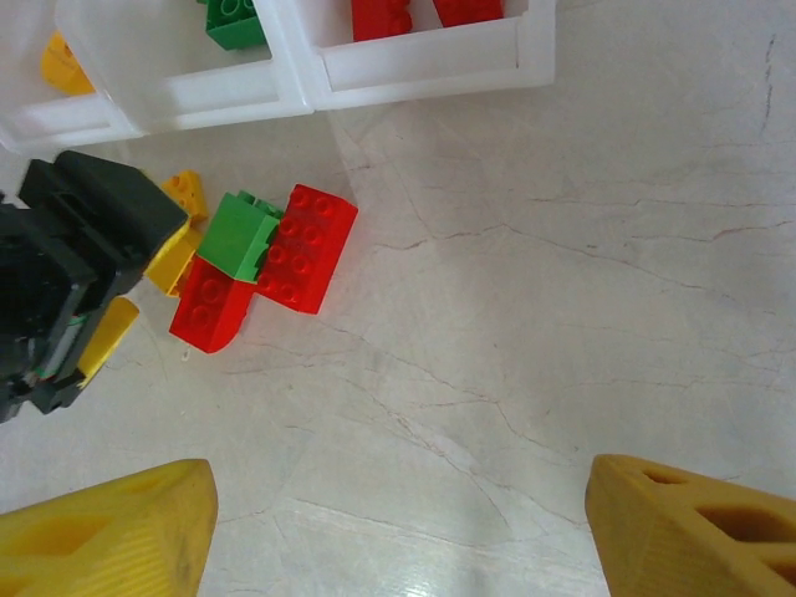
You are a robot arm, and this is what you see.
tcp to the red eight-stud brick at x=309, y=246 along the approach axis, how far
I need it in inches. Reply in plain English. The along-axis distance from the fingertips to the red eight-stud brick at x=309, y=246 works out to 7 inches.
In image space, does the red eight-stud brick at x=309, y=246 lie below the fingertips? No.
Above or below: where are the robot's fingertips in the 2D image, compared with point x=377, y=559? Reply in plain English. The robot's fingertips appear above point x=377, y=559 in the 2D image.
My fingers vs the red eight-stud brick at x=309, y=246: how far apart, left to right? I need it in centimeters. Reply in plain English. To line the gripper up with the red eight-stud brick at x=309, y=246, it needs to move 5 centimeters left.
